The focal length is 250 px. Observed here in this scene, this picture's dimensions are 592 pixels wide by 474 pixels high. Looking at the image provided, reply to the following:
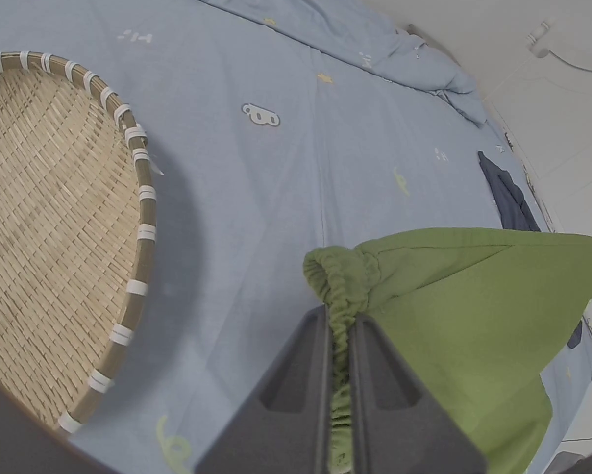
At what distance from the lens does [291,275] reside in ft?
0.799

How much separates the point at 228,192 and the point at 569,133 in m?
1.212

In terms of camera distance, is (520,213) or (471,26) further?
(471,26)

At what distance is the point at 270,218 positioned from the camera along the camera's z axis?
0.842 ft

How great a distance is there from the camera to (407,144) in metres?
0.428

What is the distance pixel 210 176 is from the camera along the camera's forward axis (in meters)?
0.246

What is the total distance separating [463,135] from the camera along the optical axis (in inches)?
23.65

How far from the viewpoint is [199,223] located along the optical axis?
8.91 inches

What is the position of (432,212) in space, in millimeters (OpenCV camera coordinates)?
(222, -33, 375)

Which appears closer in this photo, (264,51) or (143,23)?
(143,23)

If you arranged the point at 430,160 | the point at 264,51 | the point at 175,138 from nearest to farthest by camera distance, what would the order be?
the point at 175,138 → the point at 264,51 → the point at 430,160

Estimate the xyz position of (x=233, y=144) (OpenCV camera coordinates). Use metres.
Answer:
(-0.072, -0.100, 0.271)

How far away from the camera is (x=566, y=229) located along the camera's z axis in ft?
2.054

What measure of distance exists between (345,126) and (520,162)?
0.993 m

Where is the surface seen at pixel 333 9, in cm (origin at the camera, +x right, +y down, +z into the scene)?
(7.4, -55.5, 45.9)

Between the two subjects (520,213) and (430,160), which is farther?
(520,213)

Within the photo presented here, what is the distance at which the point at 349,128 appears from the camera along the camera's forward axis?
0.369 meters

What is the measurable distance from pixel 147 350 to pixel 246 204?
15.3cm

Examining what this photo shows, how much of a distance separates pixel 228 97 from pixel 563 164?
1168 millimetres

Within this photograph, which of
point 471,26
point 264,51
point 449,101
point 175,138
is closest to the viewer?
point 175,138

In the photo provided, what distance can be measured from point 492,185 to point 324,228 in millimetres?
557

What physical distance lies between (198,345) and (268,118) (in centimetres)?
26.6

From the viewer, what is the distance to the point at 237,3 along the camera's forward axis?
0.367 metres
